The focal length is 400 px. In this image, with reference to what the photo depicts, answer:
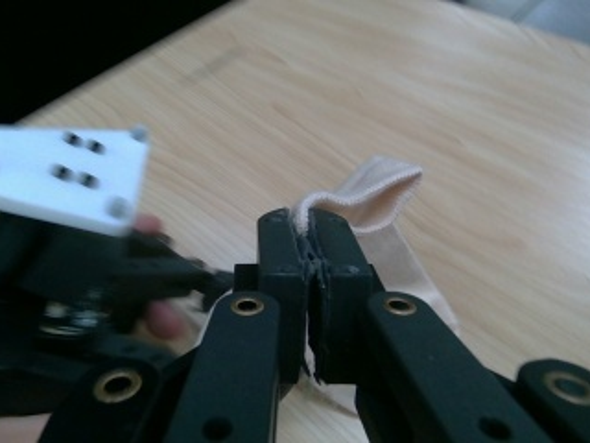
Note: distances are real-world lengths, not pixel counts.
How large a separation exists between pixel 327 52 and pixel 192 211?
21.8 centimetres

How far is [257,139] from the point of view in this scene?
32.5cm

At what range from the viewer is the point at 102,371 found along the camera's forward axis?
56 millimetres

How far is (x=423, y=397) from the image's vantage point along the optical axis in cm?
5.2

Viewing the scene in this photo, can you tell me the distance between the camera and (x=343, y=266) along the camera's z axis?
0.081 metres

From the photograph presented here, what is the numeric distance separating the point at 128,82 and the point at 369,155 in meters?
0.244

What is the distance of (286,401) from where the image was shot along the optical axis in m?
0.209

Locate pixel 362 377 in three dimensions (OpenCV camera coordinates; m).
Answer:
(0.012, 0.029, 0.075)

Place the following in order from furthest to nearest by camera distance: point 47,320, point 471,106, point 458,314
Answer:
point 471,106, point 458,314, point 47,320

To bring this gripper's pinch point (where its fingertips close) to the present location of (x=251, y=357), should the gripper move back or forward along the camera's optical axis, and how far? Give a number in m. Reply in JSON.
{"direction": "back", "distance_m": 0.054}

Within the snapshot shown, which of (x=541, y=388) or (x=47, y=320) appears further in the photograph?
(x=47, y=320)

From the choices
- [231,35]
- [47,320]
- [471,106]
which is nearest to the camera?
[47,320]

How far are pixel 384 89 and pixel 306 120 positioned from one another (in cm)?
7.7

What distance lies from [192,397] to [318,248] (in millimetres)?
47

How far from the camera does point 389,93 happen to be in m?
0.353

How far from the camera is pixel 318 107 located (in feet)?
1.130

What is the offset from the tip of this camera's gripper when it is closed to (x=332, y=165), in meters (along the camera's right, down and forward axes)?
(0.027, -0.051, 0.193)

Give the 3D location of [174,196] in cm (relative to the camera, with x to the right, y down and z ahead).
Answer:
(-9.0, -1.8, 29.1)

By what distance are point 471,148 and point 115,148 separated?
265 millimetres

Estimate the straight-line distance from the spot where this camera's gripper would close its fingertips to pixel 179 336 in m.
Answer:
0.139

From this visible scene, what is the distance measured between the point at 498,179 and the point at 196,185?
0.218m

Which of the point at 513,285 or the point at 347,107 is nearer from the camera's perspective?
the point at 513,285

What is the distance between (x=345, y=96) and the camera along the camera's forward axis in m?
0.352

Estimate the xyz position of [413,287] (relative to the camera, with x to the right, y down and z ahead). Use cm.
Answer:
(6.8, 3.8, 23.5)

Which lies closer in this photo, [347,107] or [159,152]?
[159,152]

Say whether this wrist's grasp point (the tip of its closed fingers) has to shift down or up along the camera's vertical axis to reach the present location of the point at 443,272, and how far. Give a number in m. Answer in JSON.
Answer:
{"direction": "down", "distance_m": 0.022}

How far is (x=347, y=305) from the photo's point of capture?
0.078m
